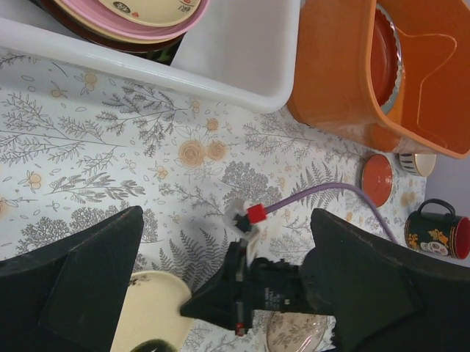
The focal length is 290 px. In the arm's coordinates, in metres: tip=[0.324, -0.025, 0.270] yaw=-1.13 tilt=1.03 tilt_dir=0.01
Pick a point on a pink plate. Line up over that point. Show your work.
Pink plate: at (105, 18)
Where the gripper would land: (114, 195)
Gap right in the picture ≈ -0.028 m
Gap up in the picture ≈ 0.179 m
Picture right, in the arm's axes = (cos(yaw), sin(yaw)) = (cos(-1.13), sin(-1.13)) = (0.427, -0.904)
Picture up, in the arm's axes = (-sin(yaw), cos(yaw)) = (0.904, 0.427)
Move = gap right × picture right + gap up × picture up = -0.028 × (0.427, -0.904) + 0.179 × (0.904, 0.427) = (0.150, 0.102) m
Goal = tip + move = (0.324, -0.025) + (0.150, 0.102) = (0.474, 0.077) m
Length of the move = √(0.150² + 0.102²) = 0.181 m
Lined up already (within 0.02 m)? 0.181 ≥ 0.02, so no
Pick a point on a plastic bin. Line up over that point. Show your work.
Plastic bin: at (244, 69)
Where the gripper would land: (114, 195)
Gap right in the picture ≈ 0.150 m
Gap up in the picture ≈ 0.171 m
Picture right, in the arm's axes = (cos(yaw), sin(yaw)) = (cos(-1.13), sin(-1.13)) = (0.427, -0.904)
Picture up, in the arm's axes = (-sin(yaw), cos(yaw)) = (0.904, 0.427)
Move = gap right × picture right + gap up × picture up = 0.150 × (0.427, -0.904) + 0.171 × (0.904, 0.427) = (0.219, -0.063) m
Goal = tip + move = (0.324, -0.025) + (0.219, -0.063) = (0.543, -0.088) m
Length of the move = √(0.219² + (-0.063)²) = 0.228 m
Lined up already (within 0.02 m)? 0.228 ≥ 0.02, so no
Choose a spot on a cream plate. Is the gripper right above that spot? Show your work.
Cream plate: at (150, 12)
Where the gripper would land: (114, 195)
Gap right in the picture ≈ 0.020 m
Gap up in the picture ≈ 0.204 m
Picture right, in the arm's axes = (cos(yaw), sin(yaw)) = (cos(-1.13), sin(-1.13)) = (0.427, -0.904)
Picture up, in the arm's axes = (-sin(yaw), cos(yaw)) = (0.904, 0.427)
Move = gap right × picture right + gap up × picture up = 0.020 × (0.427, -0.904) + 0.204 × (0.904, 0.427) = (0.193, 0.069) m
Goal = tip + move = (0.324, -0.025) + (0.193, 0.069) = (0.517, 0.044) m
Length of the move = √(0.193² + 0.069²) = 0.205 m
Lined up (within 0.02 m)? 0.205 ≥ 0.02, so no
